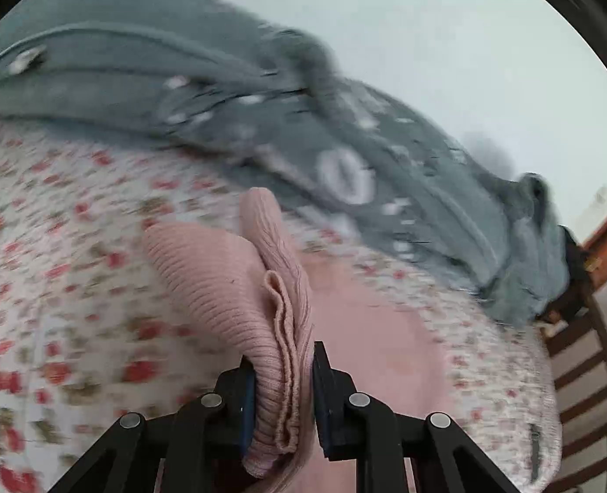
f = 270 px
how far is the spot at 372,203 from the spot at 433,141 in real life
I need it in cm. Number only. 32.3
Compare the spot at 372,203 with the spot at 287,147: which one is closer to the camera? spot at 287,147
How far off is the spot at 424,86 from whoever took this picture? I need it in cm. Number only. 56.1
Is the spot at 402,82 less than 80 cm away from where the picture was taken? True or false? true
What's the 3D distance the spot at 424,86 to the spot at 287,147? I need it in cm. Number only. 50.4
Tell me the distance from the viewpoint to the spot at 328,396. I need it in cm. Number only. 7.6
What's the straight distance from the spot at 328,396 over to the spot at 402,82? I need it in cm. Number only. 72.2
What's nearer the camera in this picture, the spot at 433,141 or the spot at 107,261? spot at 107,261
